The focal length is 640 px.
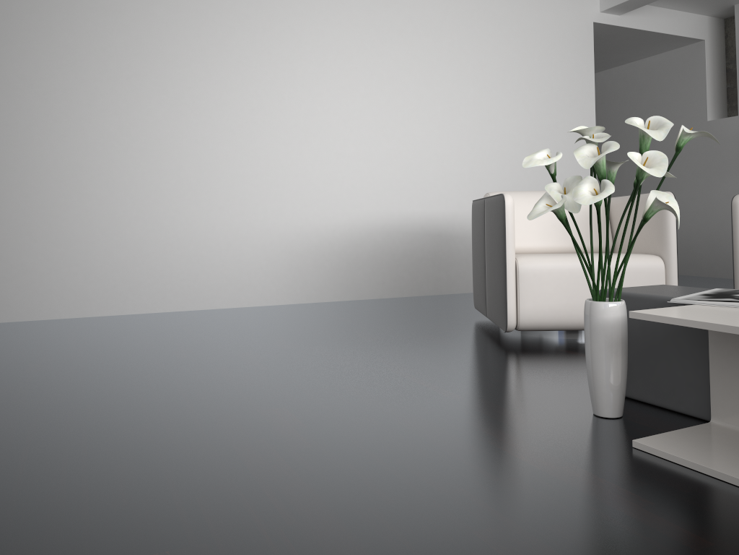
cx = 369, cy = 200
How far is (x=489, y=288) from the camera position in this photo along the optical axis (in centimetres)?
309

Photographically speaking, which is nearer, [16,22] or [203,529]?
[203,529]

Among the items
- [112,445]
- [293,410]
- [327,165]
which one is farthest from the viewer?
[327,165]

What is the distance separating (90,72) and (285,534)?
11.2ft

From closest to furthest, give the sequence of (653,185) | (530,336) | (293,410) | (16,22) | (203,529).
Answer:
1. (203,529)
2. (293,410)
3. (530,336)
4. (16,22)
5. (653,185)

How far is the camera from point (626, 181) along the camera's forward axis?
274 inches

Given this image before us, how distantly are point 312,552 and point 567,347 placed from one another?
1.90 metres

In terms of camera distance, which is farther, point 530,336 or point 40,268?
point 40,268

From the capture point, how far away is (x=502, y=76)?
508cm

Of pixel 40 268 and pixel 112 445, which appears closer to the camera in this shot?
pixel 112 445

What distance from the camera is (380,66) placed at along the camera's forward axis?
4634mm

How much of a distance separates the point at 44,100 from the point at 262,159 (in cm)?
133

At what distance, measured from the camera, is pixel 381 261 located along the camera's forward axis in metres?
4.57

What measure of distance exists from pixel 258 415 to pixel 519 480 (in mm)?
775

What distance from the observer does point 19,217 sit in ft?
11.9

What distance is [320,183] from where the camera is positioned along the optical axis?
4.40 meters

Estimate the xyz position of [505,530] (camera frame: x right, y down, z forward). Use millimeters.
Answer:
(232, 562, 1084)

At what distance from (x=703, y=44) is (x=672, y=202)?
5.33m

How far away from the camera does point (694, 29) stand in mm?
6027

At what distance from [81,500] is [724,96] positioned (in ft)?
21.5

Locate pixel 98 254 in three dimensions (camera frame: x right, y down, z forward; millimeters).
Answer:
(-1621, 316, 3802)

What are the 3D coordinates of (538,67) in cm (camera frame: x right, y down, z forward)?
(139, -110, 523)

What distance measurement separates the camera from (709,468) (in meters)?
1.31
